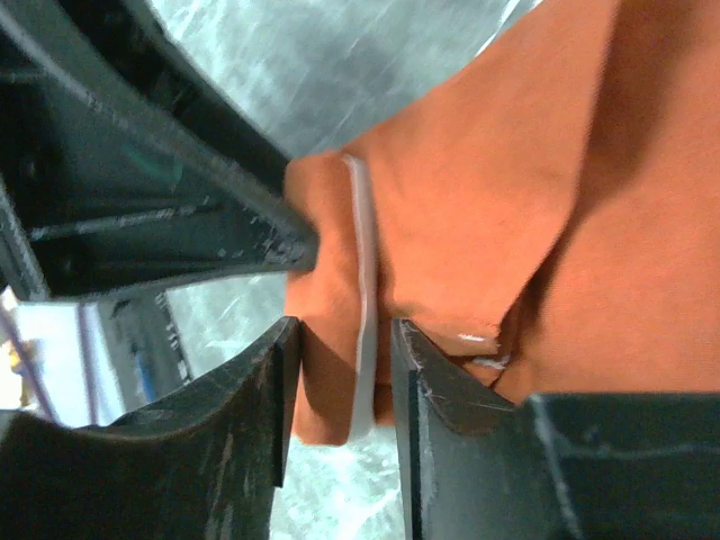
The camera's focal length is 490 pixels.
Question: Going by depth from the camera, is the point at (x=392, y=237) the nearer one relative to the point at (x=351, y=55)?
Answer: yep

Question: Would you say the point at (x=501, y=128) is behind the point at (x=419, y=86), depth-wise, from the camera's view?
Answer: nope

Question: camera to the point at (x=291, y=403) distance pls
Answer: 146 mm

